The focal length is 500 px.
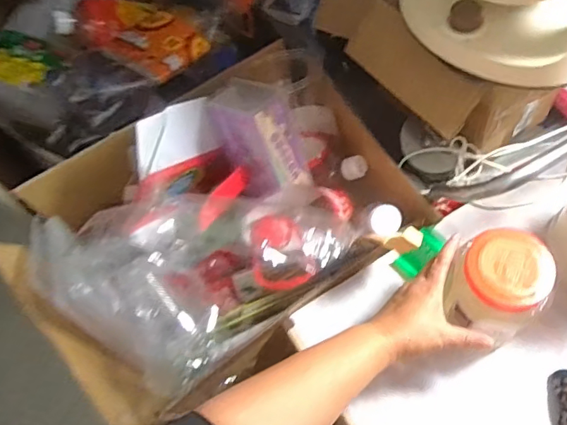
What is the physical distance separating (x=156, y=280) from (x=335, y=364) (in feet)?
0.793

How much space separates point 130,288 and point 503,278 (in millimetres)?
398

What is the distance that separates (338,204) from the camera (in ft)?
2.090

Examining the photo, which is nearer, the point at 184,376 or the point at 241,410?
the point at 241,410

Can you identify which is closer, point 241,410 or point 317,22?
point 241,410

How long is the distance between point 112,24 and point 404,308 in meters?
0.641

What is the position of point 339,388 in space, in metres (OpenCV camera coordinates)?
(0.053, 0.160, 0.438)

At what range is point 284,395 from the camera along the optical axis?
0.419m

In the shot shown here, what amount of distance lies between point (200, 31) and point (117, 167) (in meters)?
0.244

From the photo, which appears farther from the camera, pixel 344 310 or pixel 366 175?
pixel 366 175

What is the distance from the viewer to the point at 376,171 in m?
0.683

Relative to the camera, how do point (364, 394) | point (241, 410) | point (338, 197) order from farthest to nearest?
point (338, 197) > point (364, 394) > point (241, 410)

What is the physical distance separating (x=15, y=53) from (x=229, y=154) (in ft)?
1.288

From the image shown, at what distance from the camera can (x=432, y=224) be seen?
24.25 inches

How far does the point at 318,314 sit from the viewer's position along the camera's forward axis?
23.27 inches

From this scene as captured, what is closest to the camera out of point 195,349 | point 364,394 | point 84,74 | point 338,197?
point 364,394

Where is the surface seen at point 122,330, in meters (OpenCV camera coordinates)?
(-0.174, 0.134, 0.583)

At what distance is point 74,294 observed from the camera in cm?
57.1

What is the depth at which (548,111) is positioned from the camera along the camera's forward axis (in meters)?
0.700

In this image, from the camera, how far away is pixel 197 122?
0.640 m

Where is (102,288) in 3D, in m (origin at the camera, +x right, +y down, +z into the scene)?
(-0.189, 0.085, 0.573)

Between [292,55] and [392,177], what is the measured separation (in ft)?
0.709

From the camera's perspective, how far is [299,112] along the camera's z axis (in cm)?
68.3
